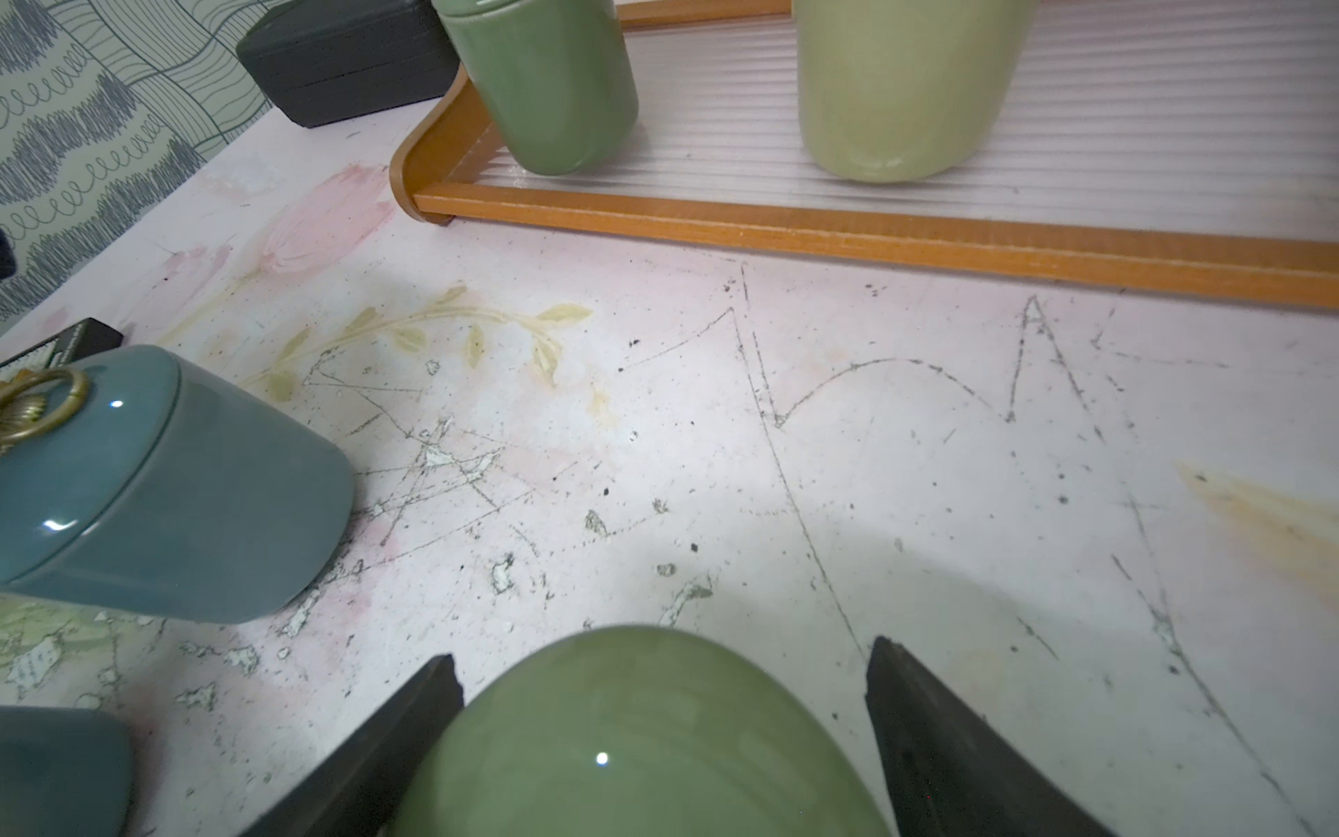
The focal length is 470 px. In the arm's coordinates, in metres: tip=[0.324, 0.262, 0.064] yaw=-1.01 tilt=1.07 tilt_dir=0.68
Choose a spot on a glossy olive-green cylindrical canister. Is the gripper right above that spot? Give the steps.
Glossy olive-green cylindrical canister: pixel (541, 54)
Spot straight below the gripper: (704, 698)
Offset right in the image ≈ -0.046 m
Offset up in the image ≈ 0.214 m
Image right, in the arm's axes = (cos(yaw), sin(yaw)) = (cos(-1.01), sin(-1.01)) = (0.532, -0.847)
Image up, in the arm's axes = (-sin(yaw), cos(yaw)) = (0.847, 0.532)
Move = offset right * image right + offset up * image up = -0.046 * (0.532, -0.847) + 0.214 * (0.847, 0.532) = (0.157, 0.153) m
Target = tip + move = (0.324, 0.262) + (0.157, 0.153) = (0.481, 0.415) m
Length of the move = sqrt(0.157^2 + 0.153^2) = 0.219 m
Lined up (within 0.02 m)? 0.219 >= 0.02, so no
